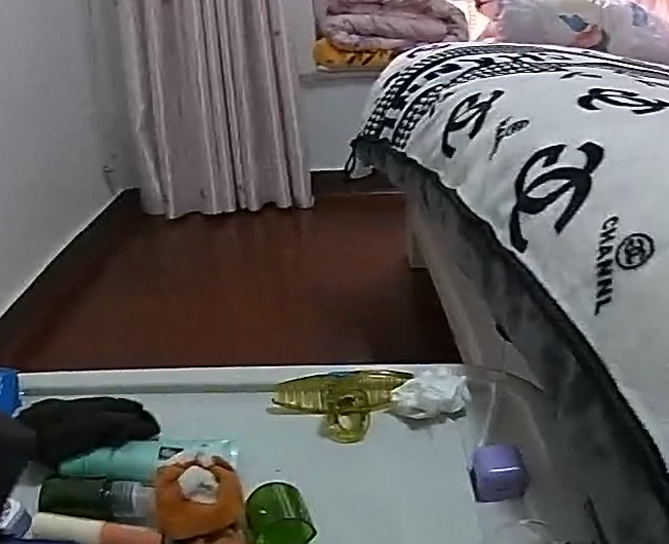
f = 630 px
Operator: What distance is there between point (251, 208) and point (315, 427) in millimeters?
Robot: 1752 mm
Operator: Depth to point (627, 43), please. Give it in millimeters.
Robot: 2067 mm
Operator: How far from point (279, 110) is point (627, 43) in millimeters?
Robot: 1304 mm
